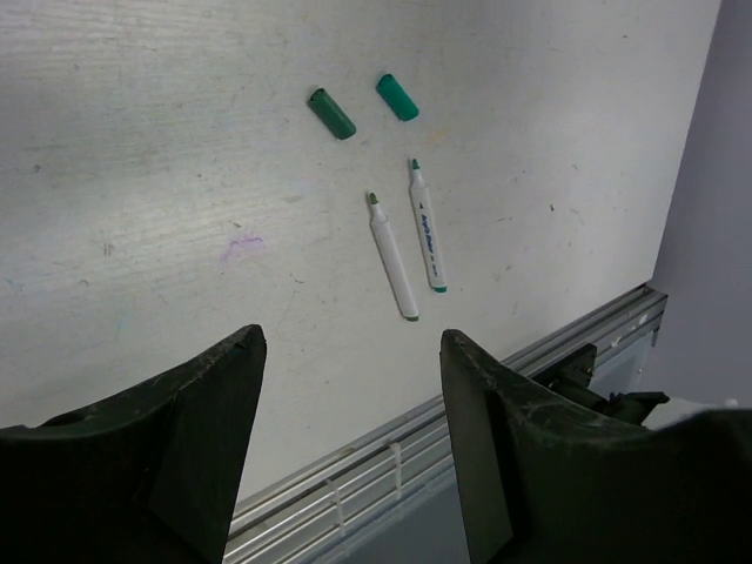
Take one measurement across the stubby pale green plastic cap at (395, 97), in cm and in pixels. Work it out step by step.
Real size ~ 3.1 cm
Edge pixels: (381, 79), (412, 118)
Size in the image = sqrt((412 - 381)**2 + (118 - 79)**2) = 50 px
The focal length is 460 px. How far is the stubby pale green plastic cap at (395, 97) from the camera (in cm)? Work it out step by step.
Distance from the camera = focal length * real size / size in the image = 460 * 3.1 / 50 = 28.5 cm
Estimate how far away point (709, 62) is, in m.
0.554
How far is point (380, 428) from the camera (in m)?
0.399
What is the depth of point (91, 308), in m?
0.228
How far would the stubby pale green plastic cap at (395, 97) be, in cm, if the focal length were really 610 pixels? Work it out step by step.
Distance from the camera = focal length * real size / size in the image = 610 * 3.1 / 50 = 37.8 cm
